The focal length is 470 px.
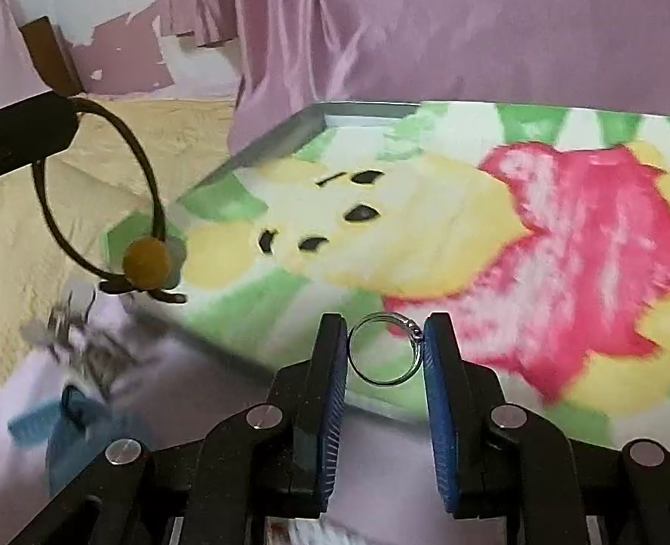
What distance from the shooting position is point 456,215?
28.3 centimetres

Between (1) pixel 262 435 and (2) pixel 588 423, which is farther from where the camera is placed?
(2) pixel 588 423

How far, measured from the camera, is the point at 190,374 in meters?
0.23

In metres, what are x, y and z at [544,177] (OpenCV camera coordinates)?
(0.141, -0.062, 0.285)

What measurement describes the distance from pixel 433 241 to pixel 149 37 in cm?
183.7

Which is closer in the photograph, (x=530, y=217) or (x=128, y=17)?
(x=530, y=217)

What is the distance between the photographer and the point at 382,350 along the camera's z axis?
0.707 ft

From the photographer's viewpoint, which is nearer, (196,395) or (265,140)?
(196,395)

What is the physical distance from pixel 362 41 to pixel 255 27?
11.54 inches

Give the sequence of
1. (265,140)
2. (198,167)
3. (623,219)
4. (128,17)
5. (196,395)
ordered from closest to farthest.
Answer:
(196,395), (623,219), (265,140), (198,167), (128,17)

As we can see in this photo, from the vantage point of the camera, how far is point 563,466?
64 mm

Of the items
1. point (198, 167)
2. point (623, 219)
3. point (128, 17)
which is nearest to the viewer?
point (623, 219)

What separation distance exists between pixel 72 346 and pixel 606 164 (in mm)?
345

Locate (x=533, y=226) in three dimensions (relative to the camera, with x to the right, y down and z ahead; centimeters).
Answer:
(11.9, -2.6, 26.1)

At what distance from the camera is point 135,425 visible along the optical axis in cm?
21.0

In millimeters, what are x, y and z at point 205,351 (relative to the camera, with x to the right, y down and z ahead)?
(-69, 43, 240)

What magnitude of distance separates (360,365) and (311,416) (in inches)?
5.11

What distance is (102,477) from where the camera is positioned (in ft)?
0.22

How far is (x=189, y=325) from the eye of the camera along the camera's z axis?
252 millimetres

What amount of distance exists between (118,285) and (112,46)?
207.8cm

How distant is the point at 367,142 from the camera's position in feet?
1.21

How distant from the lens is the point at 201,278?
0.912 feet

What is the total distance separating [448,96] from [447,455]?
0.90m
